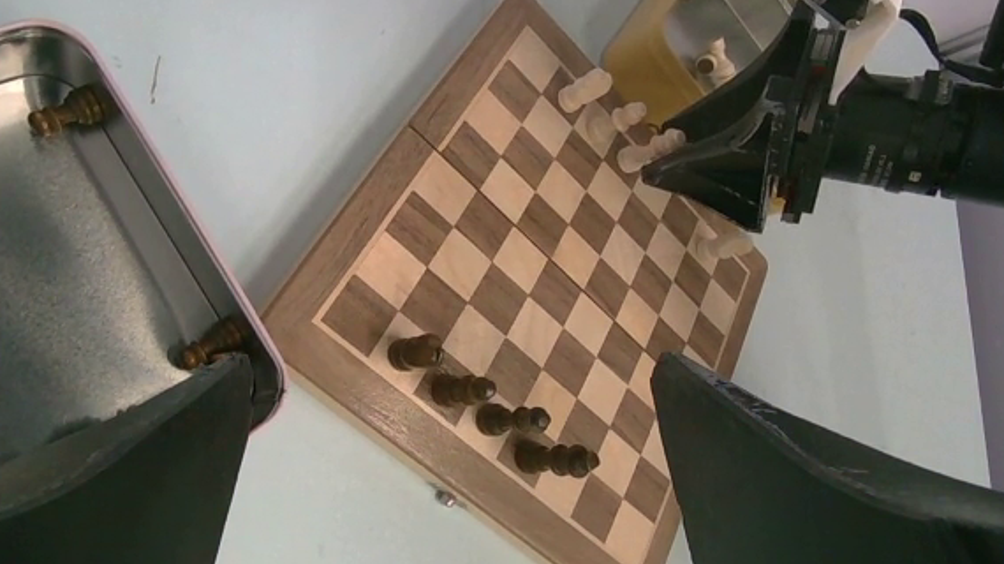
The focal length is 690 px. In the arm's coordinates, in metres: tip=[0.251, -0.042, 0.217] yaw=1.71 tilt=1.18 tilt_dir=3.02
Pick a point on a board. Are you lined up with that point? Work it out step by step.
Board: pixel (497, 233)
Spot straight below the gripper: (228, 395)
Offset right in the image: about 0.139 m
Offset up in the image: about 0.093 m
Image right, in the arm's axes = (cos(yaw), sin(yaw)) = (cos(1.71), sin(1.71)) = (-0.139, 0.990)
Image up, in the arm's axes = (-sin(yaw), cos(yaw)) = (-0.990, -0.139)
Move = offset right * image right + offset up * image up = 0.139 * (-0.139, 0.990) + 0.093 * (-0.990, -0.139) = (-0.111, 0.125) m
Target = tip + move = (0.251, -0.042) + (-0.111, 0.125) = (0.140, 0.083) m
Distance to move = sqrt((-0.111)^2 + 0.125^2) = 0.167 m
Lined up (within 0.02 m)? 0.167 >= 0.02, so no
